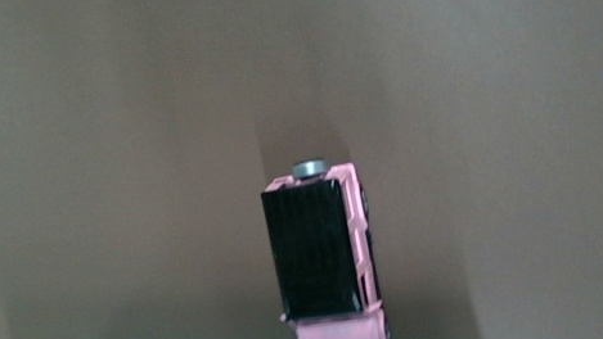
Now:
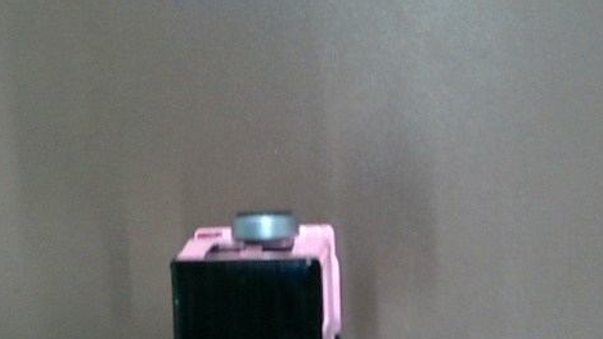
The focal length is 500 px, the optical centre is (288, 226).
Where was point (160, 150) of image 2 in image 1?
[243, 141]
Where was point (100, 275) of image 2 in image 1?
[219, 221]
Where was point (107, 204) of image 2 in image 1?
[217, 178]
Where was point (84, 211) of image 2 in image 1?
[204, 184]
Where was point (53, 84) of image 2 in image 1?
[177, 111]
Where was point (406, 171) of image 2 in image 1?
[394, 130]
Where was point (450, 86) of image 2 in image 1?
[415, 72]
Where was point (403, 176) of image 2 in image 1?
[392, 134]
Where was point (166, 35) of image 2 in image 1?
[238, 70]
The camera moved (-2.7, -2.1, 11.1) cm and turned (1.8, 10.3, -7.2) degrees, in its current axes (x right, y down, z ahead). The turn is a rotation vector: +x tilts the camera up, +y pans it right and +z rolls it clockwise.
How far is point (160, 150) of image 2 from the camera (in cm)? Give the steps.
In image 1: (243, 141)
Lens distortion: small
Corrected for the turn = (243, 141) rotated by (-1.8, -10.3, 7.2) degrees = (161, 144)
Shift in y = 144 - 150 = -6 px, too small to triangulate
Depth ≈ 18.2 cm
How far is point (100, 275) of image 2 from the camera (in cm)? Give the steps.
In image 1: (219, 221)
Lens distortion: small
Corrected for the turn = (219, 221) rotated by (-1.8, -10.3, 7.2) degrees = (125, 222)
Shift in y = 222 - 275 = -53 px
Pixels from centre = 222 - 226 = -4 px
Depth = (focal length × move down - pixels from centre × move ahead) / shift = (500 × (-2.1) - (-4) × 11.1) / (-53) = (-1050 - (-44.4)) / (-53) = -1005.6 / (-53) = 19.0 cm
